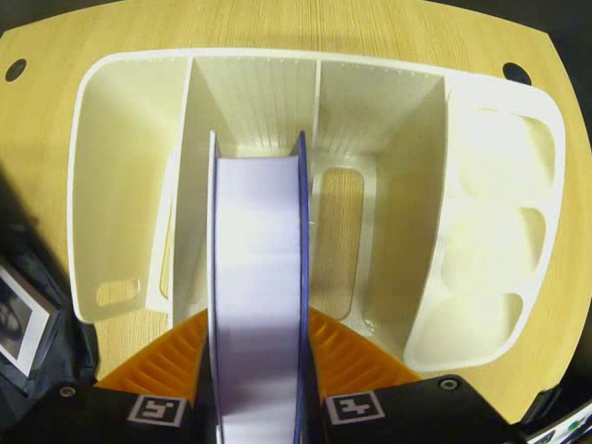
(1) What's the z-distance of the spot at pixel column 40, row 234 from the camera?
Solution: Around 348 mm
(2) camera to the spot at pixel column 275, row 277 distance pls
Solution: Around 124 mm
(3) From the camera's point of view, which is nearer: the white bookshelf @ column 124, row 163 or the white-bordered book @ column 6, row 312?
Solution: The white bookshelf
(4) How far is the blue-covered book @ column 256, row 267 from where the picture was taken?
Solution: Around 124 mm
